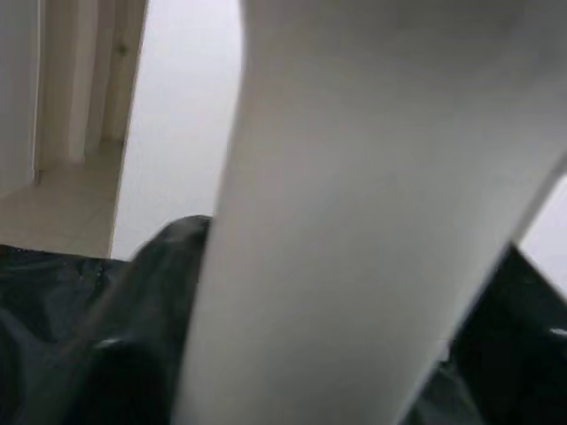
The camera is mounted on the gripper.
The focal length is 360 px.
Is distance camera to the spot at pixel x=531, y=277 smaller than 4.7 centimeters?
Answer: no
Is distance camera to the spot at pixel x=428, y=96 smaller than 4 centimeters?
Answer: no
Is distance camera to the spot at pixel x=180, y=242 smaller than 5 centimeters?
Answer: no
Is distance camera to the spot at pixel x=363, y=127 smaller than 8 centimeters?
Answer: yes
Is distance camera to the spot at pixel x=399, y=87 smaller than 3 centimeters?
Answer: no
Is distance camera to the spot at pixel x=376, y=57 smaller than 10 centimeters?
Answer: yes
